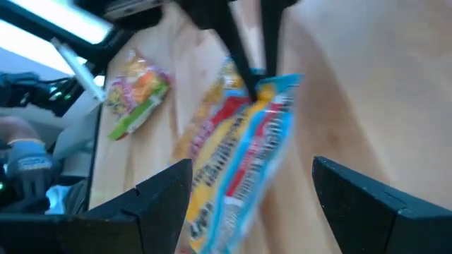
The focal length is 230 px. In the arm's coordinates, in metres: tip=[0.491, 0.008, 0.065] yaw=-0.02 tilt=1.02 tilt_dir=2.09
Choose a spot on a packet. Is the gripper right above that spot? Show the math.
Packet: at (236, 162)
Going straight down, the gripper lands at: (309, 188)
Offset right in the picture ≈ -0.022 m
Offset up in the picture ≈ 0.012 m
Picture right, in the arm's axes = (cos(yaw), sin(yaw)) = (cos(-0.02), sin(-0.02)) = (1.000, -0.020)
Picture up, in the arm's axes = (-sin(yaw), cos(yaw)) = (0.020, 1.000)
Move = offset right · picture right + offset up · picture up = -0.022 · (1.000, -0.020) + 0.012 · (0.020, 1.000) = (-0.022, 0.012) m
Goal = tip + move = (0.491, 0.008) + (-0.022, 0.012) = (0.469, 0.020) m
Distance to move = √((-0.022)² + 0.012²) = 0.025 m
Lined up (within 0.02 m)? 0.025 ≥ 0.02, so no
